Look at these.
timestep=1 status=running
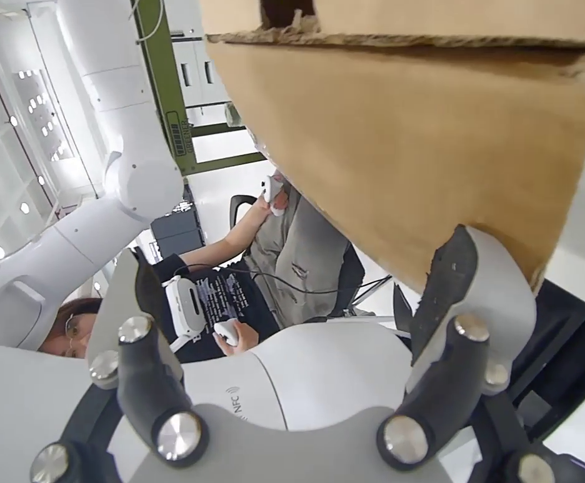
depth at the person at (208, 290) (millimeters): 874
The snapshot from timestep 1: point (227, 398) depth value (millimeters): 288
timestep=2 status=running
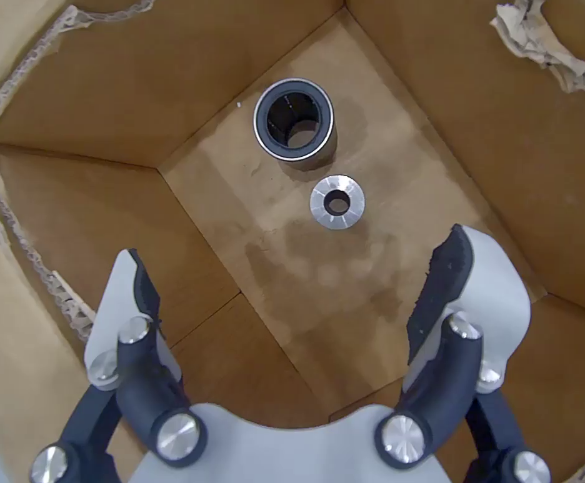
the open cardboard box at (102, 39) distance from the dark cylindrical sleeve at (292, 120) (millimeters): 133
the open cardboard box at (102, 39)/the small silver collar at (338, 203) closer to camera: open cardboard box
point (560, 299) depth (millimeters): 209
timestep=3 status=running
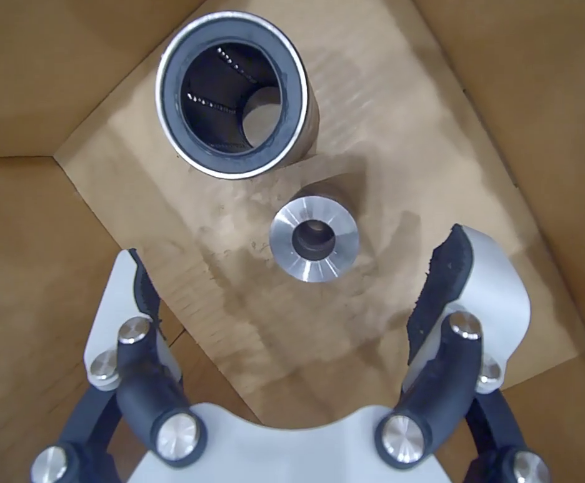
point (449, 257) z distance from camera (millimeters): 92
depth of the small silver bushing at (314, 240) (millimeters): 130
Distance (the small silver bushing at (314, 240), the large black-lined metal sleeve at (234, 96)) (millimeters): 77
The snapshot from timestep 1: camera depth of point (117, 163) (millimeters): 444
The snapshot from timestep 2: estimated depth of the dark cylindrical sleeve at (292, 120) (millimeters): 234
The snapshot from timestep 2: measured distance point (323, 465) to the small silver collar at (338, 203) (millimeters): 176
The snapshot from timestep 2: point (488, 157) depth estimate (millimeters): 183
